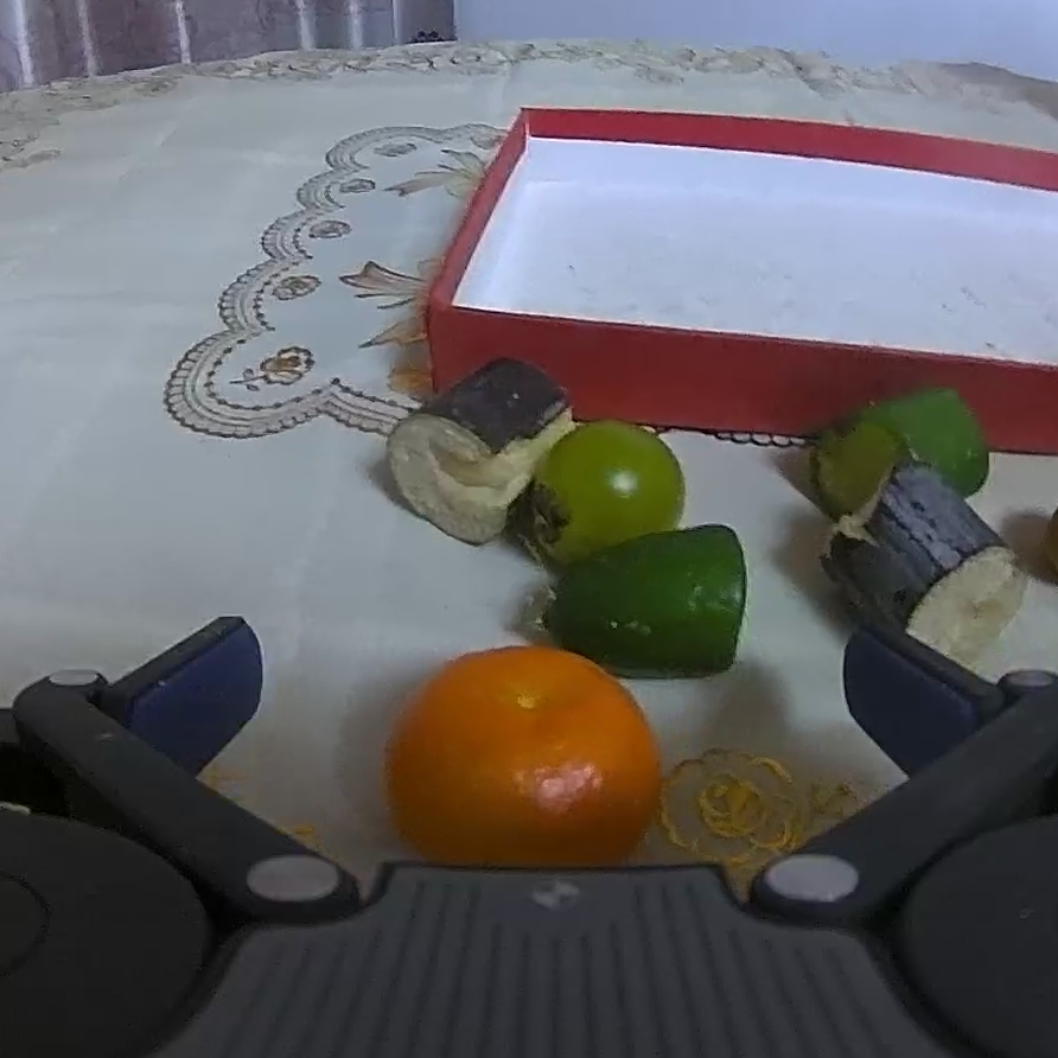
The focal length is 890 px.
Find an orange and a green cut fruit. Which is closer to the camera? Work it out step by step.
Orange: pixel (522, 758), depth ~ 12.1 cm
Green cut fruit: pixel (654, 603), depth ~ 16.1 cm
Comparison: 12.1 < 16.1
Answer: orange
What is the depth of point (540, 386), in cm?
20.7
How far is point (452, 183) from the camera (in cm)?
38.9
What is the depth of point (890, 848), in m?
0.06
